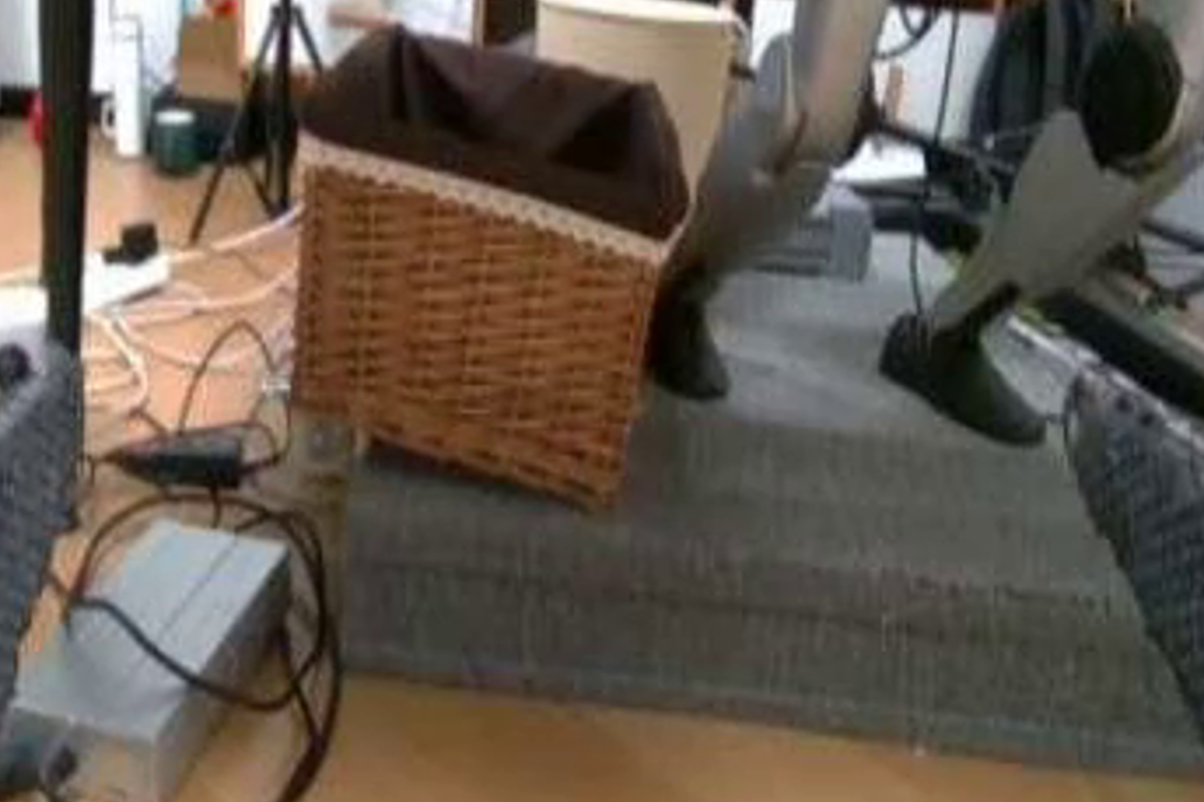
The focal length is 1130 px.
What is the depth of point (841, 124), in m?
1.00
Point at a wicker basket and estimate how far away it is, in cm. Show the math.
Pixel: (474, 316)
Opposite edges: (302, 280), (639, 374)
Size in pixels = sqrt((639 - 302)^2 + (374 - 280)^2) = 350 px
Real size ≈ 28.8 cm
Distance from the camera = focal length * real size / size in pixels = 1130 * 28.8 / 350 = 93.0 cm
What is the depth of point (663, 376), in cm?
122.0
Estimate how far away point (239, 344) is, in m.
1.56
